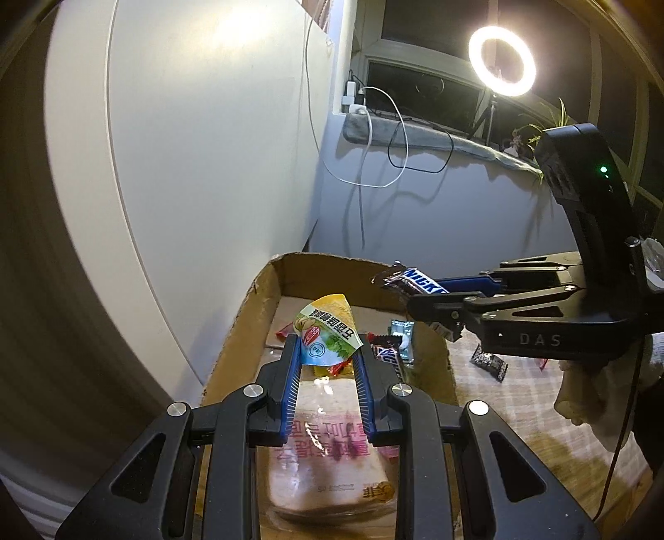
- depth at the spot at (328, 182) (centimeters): 70.2
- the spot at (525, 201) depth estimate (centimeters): 58.9
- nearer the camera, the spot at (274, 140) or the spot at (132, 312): spot at (132, 312)
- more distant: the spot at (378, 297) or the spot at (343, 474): spot at (378, 297)
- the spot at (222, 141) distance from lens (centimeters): 18.5
